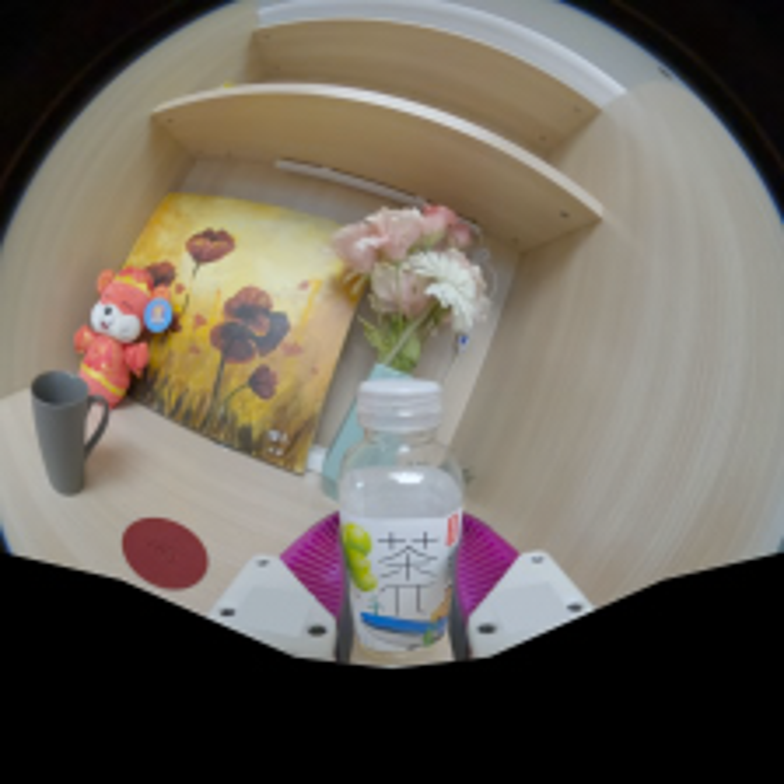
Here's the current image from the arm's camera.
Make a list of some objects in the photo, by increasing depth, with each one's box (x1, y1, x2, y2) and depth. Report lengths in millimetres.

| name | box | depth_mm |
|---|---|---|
| pink flower bouquet | [332, 206, 490, 371] | 334 |
| light blue vase | [322, 364, 410, 500] | 390 |
| yellow flower painting | [126, 192, 360, 472] | 428 |

